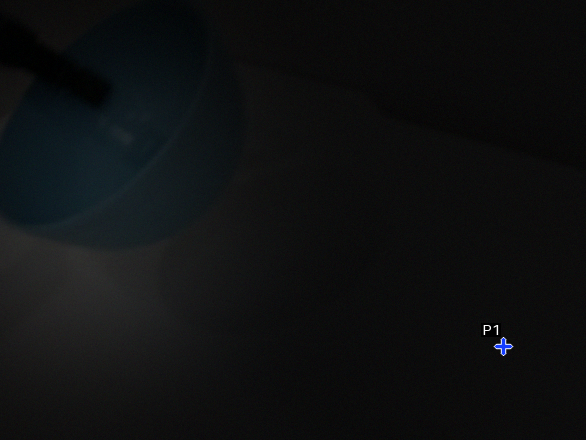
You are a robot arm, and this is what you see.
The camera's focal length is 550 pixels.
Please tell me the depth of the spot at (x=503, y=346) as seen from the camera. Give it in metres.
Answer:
0.269 m.
